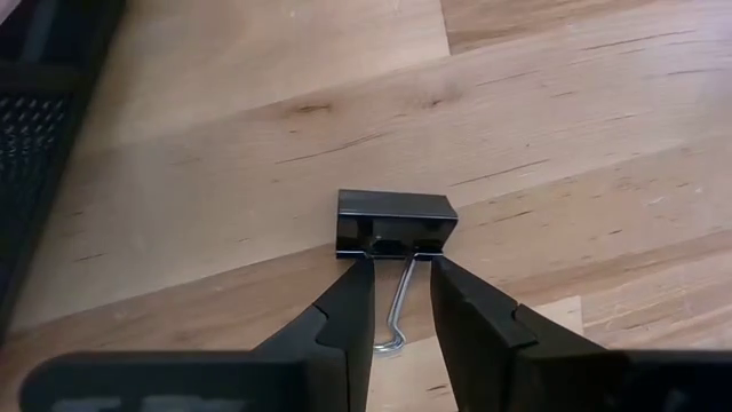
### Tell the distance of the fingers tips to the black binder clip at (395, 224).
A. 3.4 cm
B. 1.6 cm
B. 1.6 cm

